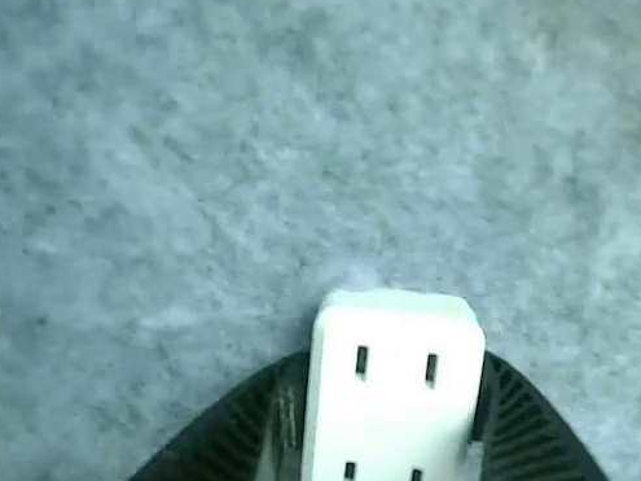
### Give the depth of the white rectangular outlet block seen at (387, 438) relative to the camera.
Around 4.5 inches.

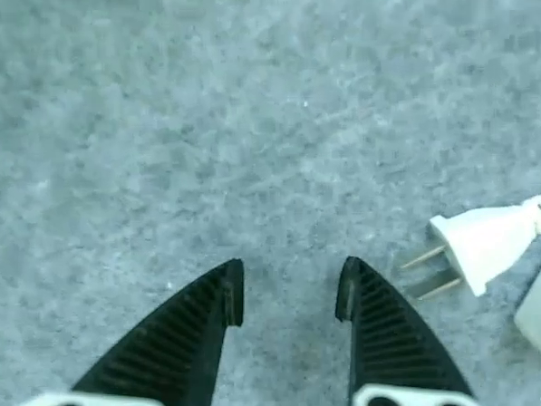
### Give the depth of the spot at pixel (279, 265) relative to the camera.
Around 6.7 inches.

